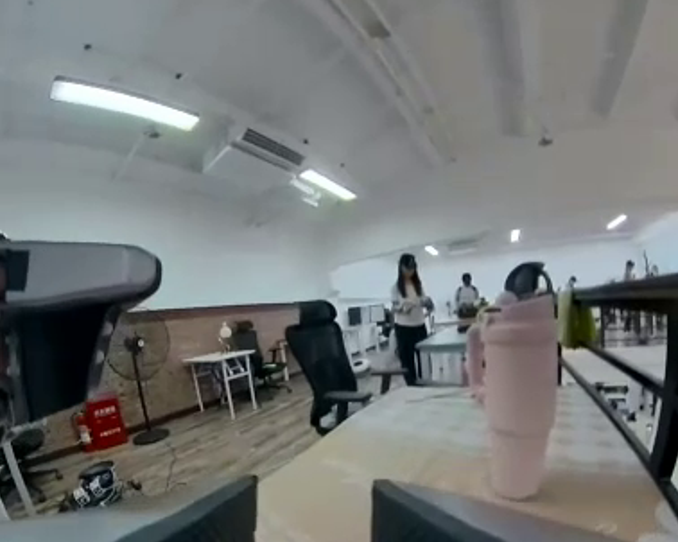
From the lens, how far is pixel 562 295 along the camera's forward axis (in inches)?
41.74

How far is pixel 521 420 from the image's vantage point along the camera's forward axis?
252mm

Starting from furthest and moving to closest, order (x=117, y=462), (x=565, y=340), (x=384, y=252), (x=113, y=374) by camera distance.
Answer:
(x=384, y=252) > (x=113, y=374) > (x=117, y=462) > (x=565, y=340)

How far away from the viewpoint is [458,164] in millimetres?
4662

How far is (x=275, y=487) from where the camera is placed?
34.6 cm

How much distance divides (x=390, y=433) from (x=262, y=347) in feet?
13.341

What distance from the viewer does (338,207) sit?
19.054 feet

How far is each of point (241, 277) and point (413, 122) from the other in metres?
3.287

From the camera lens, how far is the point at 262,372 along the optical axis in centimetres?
356.6

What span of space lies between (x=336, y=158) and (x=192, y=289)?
2.873 metres

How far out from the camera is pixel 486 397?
0.994ft

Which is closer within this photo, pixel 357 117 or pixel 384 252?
pixel 357 117

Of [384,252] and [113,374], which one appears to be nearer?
[113,374]

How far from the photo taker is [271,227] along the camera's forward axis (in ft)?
16.318

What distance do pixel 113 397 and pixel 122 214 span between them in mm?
2232

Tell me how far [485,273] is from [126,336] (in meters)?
6.718

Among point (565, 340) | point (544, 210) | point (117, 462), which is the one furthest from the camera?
point (544, 210)

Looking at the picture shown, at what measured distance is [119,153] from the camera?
269.6 centimetres

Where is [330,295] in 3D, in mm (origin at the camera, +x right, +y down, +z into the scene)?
(-174, 526, 6014)

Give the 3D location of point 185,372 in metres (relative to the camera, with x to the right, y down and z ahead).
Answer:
(-2.048, 1.265, 3.076)

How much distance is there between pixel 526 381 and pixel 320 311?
1531mm

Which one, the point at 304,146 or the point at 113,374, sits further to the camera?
the point at 304,146

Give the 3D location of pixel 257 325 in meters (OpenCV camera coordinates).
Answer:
(-1.342, 0.866, 4.261)
